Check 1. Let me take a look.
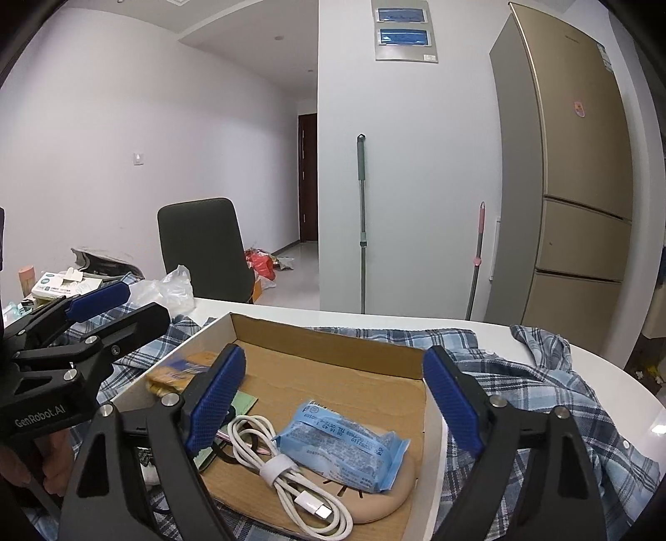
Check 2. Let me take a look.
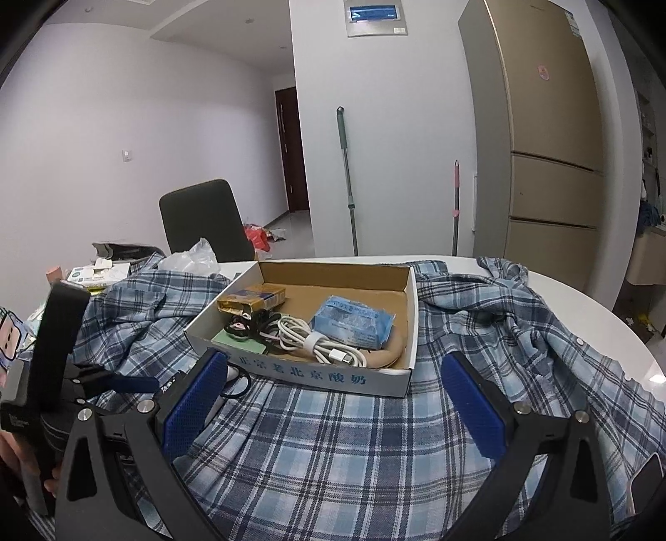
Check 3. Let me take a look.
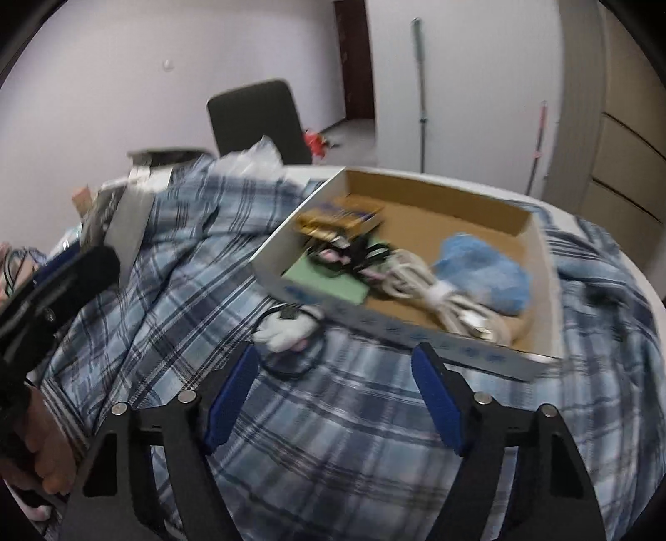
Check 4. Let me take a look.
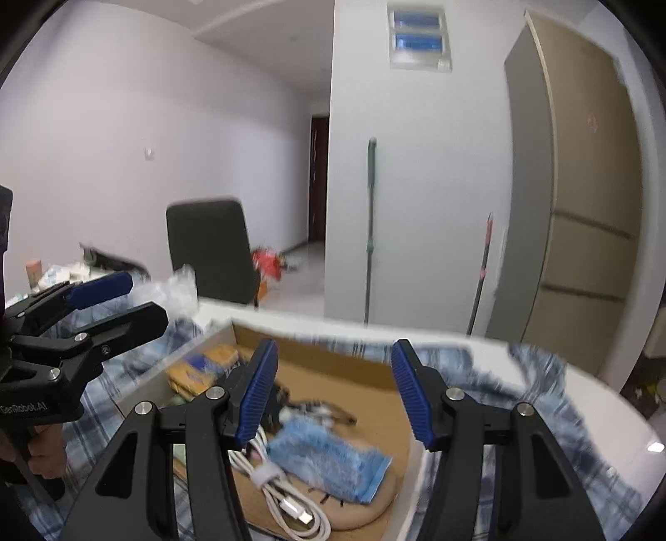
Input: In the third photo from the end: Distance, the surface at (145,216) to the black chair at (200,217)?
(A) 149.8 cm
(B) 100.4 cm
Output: B
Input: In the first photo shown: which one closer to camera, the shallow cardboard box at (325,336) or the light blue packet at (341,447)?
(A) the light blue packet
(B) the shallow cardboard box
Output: A
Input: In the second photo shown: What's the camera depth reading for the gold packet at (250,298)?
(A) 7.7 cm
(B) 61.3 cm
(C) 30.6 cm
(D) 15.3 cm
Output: C
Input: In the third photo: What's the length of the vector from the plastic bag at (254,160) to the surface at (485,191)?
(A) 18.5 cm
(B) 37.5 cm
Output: B
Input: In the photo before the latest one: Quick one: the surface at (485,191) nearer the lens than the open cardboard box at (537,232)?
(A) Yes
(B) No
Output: B
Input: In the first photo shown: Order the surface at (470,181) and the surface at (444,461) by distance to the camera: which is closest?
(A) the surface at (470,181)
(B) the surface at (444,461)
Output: B
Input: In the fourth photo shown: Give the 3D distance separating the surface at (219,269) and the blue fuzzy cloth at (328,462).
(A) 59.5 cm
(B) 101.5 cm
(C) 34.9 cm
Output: B
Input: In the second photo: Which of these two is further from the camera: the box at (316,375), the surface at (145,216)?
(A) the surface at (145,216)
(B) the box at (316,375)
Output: A
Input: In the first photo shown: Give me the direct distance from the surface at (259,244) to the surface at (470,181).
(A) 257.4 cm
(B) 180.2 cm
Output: A
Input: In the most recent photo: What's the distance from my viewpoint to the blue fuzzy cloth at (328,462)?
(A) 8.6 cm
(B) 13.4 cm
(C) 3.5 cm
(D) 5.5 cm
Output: B
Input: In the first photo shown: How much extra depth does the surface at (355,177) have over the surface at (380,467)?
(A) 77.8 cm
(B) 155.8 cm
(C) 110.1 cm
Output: C
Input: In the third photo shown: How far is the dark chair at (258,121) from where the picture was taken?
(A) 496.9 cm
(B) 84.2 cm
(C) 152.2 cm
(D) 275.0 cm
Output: B
